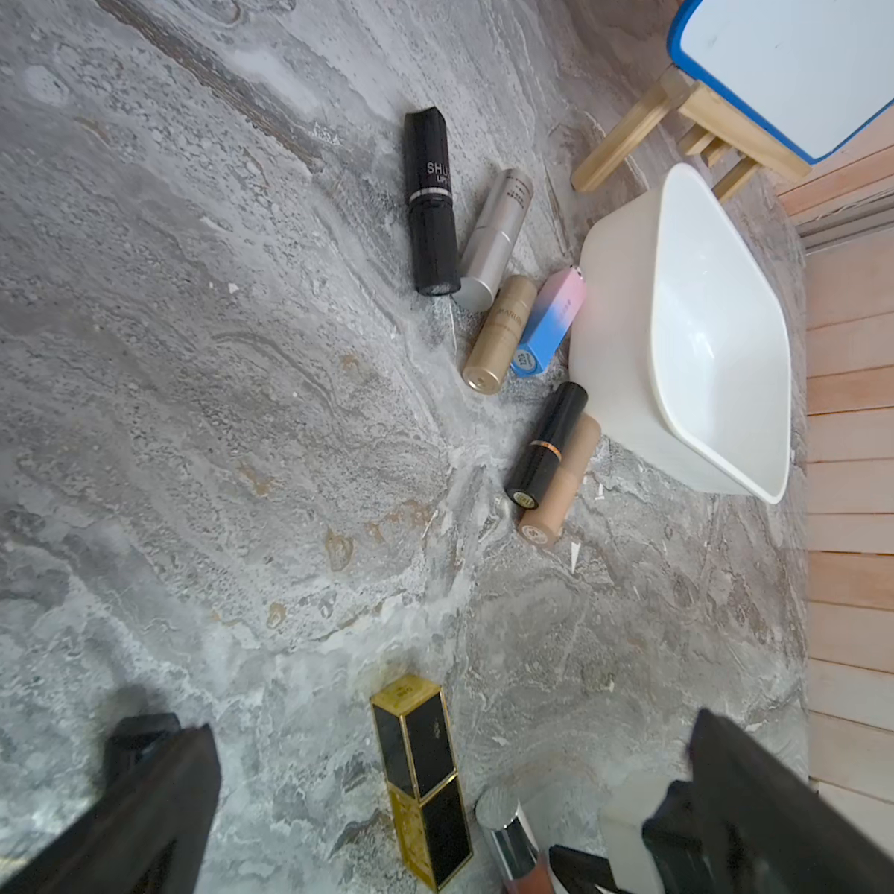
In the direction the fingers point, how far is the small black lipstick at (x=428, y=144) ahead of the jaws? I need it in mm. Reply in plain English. Projected onto the approach axis, the distance from the fingertips to the small black lipstick at (x=428, y=144) comes to 199mm.
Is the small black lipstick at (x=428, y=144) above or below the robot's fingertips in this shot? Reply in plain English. In the shot, the small black lipstick at (x=428, y=144) is above the robot's fingertips.
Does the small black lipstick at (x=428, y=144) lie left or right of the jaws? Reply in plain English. Relative to the gripper, the small black lipstick at (x=428, y=144) is on the left.
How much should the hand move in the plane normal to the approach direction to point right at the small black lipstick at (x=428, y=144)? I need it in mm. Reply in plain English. The alignment correction needed for the small black lipstick at (x=428, y=144) in the end effector's frame is 11mm to the left and 104mm up.
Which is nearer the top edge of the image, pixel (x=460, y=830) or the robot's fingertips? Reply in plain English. The robot's fingertips are closer to the top edge than pixel (x=460, y=830).
